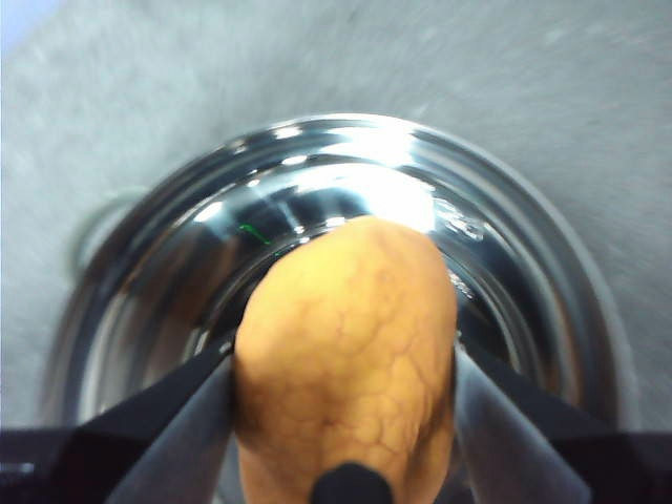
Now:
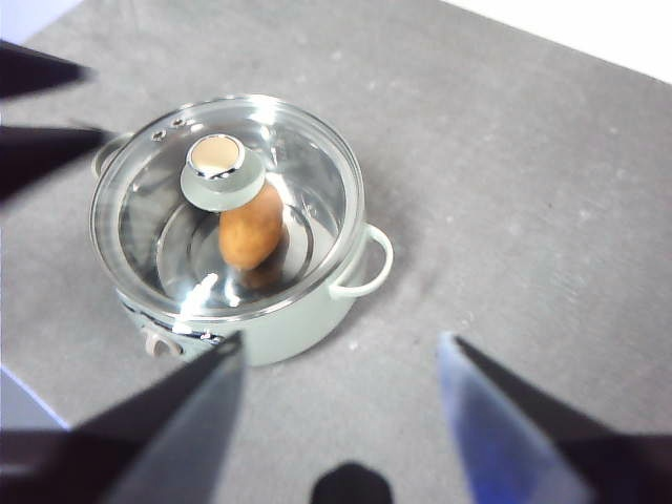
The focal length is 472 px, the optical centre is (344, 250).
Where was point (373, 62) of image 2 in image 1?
out of view
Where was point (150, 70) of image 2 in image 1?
[201, 41]
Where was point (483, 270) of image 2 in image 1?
out of view
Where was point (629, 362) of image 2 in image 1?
out of view
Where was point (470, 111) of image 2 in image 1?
out of view
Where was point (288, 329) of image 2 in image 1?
out of view
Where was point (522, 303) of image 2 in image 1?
out of view
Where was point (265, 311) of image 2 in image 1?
out of view
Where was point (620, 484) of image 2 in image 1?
on the gripper
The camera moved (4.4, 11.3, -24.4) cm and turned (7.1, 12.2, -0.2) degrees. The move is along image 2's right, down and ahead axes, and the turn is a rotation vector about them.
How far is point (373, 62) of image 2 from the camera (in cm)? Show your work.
Same point in image 1: out of view, so can't triangulate
Depth by eye ≈ 70.2 cm
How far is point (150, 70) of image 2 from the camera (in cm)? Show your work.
Same point in image 1: (201, 41)
Lens distortion: small
With the camera's turn undone = (201, 41) rotated by (-7.1, -12.2, 0.2) degrees = (93, 92)
Shift in x = 93 − 150 = -57 px
Pixels from centre = 93 − 344 = -251 px
Depth = (focal length × move right − pixels from centre × move ahead) ÷ shift = (472 × 4.4 − (-251) × (-24.4)) ÷ (-57) = (2076.8 − 6124.4) ÷ (-57) = -4047.6 ÷ (-57) = 71.0 cm
